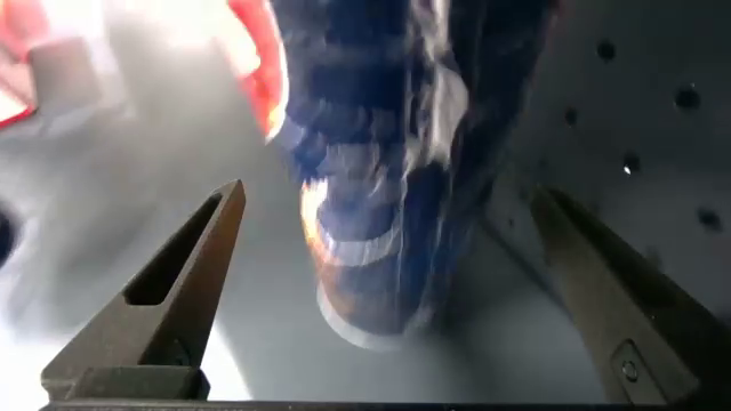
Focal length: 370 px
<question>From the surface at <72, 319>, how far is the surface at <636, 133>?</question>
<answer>About 26.3 cm apart.</answer>
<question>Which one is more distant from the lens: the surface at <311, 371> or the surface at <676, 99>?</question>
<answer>The surface at <311, 371>.</answer>
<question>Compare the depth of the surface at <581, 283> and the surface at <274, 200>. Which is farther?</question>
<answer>The more distant is the surface at <274, 200>.</answer>
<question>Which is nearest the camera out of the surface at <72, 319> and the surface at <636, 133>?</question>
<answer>It looks like the surface at <636, 133> is nearer.</answer>
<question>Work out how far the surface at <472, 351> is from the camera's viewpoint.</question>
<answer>17.4 cm, roughly.</answer>
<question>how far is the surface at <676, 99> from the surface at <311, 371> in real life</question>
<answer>approx 16.9 cm</answer>
